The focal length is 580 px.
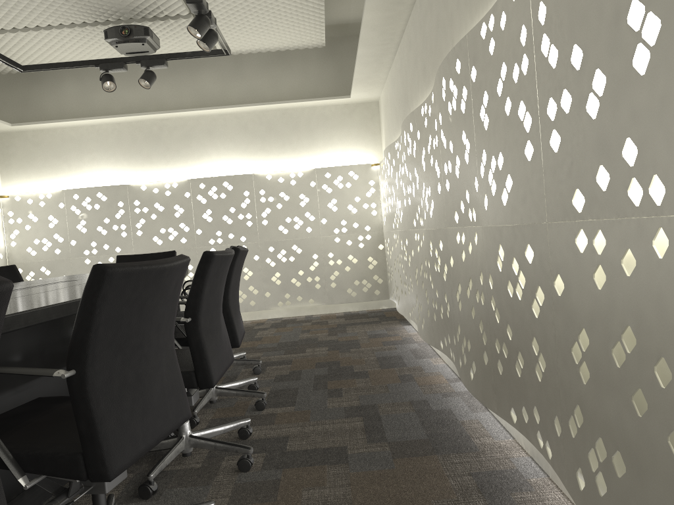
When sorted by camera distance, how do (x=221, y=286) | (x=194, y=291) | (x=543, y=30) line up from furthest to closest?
(x=221, y=286), (x=194, y=291), (x=543, y=30)

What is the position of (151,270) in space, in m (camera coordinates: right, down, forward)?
(-0.41, 0.04, 1.30)

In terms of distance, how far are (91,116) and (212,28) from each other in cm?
279

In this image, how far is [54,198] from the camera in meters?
5.52

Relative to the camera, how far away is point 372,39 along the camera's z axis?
3825mm

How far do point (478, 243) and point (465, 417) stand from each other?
732mm

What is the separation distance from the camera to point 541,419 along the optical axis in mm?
1592

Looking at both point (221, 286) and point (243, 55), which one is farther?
point (243, 55)

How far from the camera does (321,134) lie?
566 cm

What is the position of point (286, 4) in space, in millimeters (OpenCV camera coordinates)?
(-372, -1835, 4310)

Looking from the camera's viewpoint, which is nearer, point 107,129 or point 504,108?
point 504,108

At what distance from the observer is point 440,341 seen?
307cm

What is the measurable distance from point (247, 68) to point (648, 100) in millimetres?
5132

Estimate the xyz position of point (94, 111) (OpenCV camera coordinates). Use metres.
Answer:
(-2.34, -1.36, 5.63)

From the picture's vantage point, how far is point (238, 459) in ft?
6.85

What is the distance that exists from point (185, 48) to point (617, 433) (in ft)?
16.0

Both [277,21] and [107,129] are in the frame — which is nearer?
[277,21]

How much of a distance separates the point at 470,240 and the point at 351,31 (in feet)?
12.8

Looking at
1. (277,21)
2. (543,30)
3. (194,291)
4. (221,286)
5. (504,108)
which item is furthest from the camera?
(277,21)

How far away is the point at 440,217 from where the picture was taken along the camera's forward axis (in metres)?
2.67

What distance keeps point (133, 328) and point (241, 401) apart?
163 cm

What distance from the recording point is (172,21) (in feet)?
14.6

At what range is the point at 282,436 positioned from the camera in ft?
7.48
